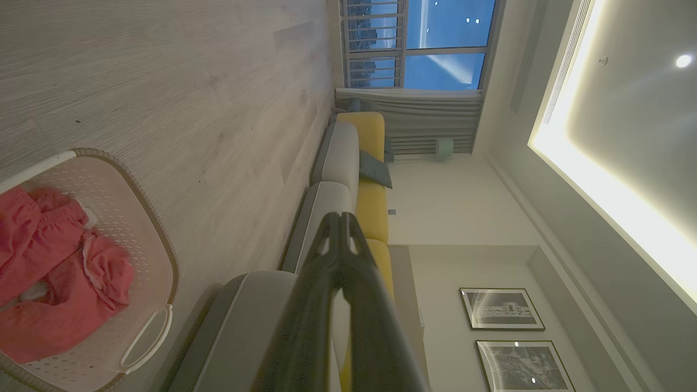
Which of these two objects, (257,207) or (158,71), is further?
(257,207)

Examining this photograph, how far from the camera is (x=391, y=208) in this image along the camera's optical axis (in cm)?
330.0

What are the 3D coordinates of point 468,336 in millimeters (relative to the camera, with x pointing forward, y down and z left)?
(2344, 1343, -1107)

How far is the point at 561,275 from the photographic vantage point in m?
2.503

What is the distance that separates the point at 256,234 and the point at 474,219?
107.57 inches

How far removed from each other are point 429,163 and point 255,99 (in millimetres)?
3505

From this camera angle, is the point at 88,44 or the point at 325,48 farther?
the point at 325,48

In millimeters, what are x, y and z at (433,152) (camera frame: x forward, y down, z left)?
(4279, -569, -1412)

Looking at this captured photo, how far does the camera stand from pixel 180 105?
2.329 feet

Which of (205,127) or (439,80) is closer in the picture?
(205,127)

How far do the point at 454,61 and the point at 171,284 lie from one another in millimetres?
4735

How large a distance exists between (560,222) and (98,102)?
151.61 inches

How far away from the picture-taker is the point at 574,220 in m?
2.758

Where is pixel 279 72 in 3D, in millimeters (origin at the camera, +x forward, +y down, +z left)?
(1497, -654, 377)

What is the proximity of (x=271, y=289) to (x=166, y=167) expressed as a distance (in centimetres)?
43.7

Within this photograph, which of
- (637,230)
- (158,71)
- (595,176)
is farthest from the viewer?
(595,176)

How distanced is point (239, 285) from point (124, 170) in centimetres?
52.6

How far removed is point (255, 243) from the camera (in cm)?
116.4

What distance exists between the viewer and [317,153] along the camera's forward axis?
2.552 metres

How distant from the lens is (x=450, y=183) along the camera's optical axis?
3761mm

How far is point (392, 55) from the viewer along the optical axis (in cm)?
399.1

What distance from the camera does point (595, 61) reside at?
268.1 centimetres

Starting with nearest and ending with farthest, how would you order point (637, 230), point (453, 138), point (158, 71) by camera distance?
point (158, 71)
point (637, 230)
point (453, 138)
